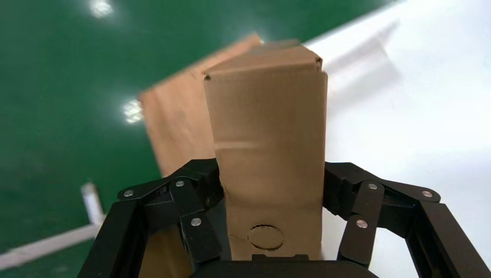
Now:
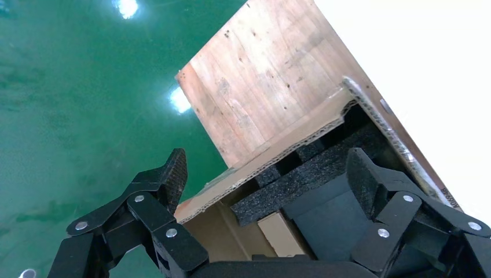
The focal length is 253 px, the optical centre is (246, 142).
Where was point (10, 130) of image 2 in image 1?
out of view
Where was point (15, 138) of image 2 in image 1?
out of view
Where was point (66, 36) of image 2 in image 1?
[64, 48]
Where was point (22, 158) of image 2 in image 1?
out of view
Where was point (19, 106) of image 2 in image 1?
out of view
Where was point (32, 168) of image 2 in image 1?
out of view
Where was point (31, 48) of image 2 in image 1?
[26, 47]
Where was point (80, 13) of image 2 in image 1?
[84, 36]
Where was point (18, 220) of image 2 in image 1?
out of view
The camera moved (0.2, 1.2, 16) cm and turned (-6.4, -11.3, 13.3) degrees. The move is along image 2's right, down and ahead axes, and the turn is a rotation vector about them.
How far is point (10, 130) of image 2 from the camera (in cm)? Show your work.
Match in image 1: out of view, so can't triangulate
Depth ≈ 52.9 cm
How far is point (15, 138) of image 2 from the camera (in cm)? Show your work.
Match in image 1: out of view, so can't triangulate
Depth ≈ 52.6 cm
